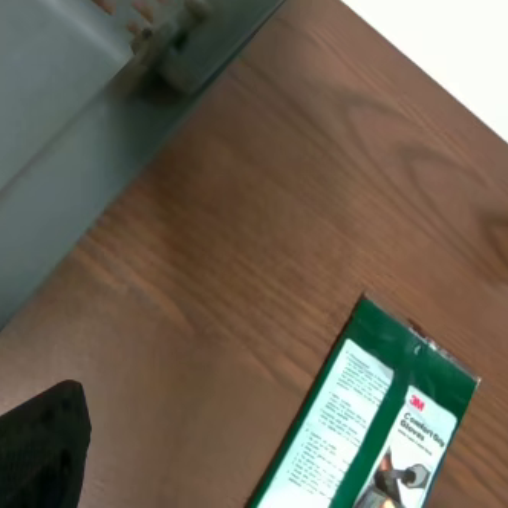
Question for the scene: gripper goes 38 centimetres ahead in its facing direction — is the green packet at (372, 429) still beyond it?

no

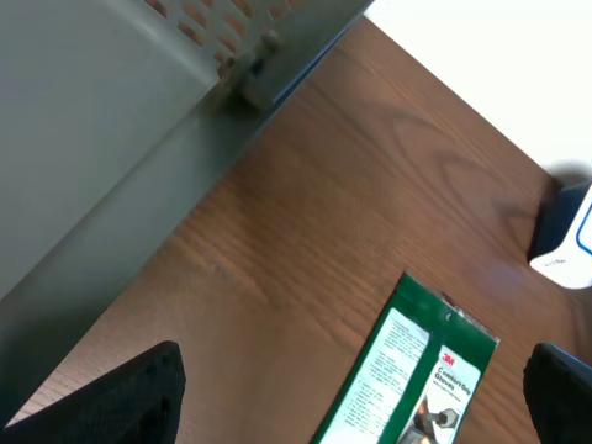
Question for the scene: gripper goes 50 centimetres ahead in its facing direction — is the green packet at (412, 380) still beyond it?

no

